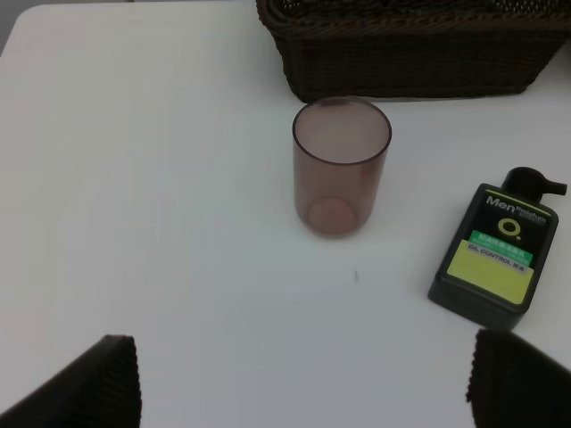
Distance, the spot at (376, 201) to the spot at (313, 209) in centimeters? Digits only.
Answer:
7.9
Distance, the spot at (144, 330) to the spot at (14, 256) in centimeters? Digits only.
Answer:
13.2
Distance, the spot at (25, 318) to the spot at (61, 312) in centimeters? Digits only.
Answer:
2.6
Is the spot at (61, 312) less than 70 centimeters out from the lens? Write 1 for yes and 0 for no.
Answer:
1
From where this photo was taken, how far away is the spot at (313, 209) in centimeters? Digits only.
Answer:
42.2
